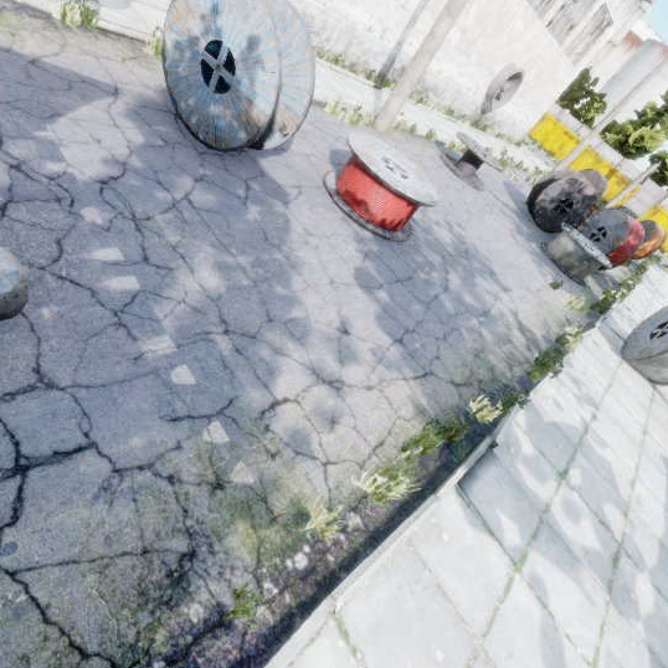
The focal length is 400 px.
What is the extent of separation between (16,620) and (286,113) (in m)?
6.46

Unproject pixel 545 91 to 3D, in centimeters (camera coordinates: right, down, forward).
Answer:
(1382, -1587, 2656)

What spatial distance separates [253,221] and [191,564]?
4.24 m

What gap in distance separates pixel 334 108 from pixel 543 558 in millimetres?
10577

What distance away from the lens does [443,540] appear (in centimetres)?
377

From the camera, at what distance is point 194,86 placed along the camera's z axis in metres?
5.76

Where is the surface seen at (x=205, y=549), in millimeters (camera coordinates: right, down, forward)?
(-877, 1466, 2662)

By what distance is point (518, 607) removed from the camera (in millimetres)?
3731

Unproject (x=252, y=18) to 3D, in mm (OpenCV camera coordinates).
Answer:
(-1021, -3933, 4979)

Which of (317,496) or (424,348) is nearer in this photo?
(317,496)

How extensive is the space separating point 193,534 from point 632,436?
8.28 m

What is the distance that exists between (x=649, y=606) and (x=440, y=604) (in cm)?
332

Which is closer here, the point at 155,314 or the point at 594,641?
the point at 155,314

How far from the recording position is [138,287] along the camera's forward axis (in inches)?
148

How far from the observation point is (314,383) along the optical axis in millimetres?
4173

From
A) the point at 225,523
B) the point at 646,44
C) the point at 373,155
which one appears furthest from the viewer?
the point at 646,44

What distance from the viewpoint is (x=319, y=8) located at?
1286cm

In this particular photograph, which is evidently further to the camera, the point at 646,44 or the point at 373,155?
the point at 646,44

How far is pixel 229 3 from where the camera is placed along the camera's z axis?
504 cm

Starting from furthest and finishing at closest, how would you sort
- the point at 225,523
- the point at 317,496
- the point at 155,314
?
the point at 155,314
the point at 317,496
the point at 225,523

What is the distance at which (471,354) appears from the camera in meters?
6.35

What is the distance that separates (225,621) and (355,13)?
17.1 metres

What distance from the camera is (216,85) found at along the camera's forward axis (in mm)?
5611
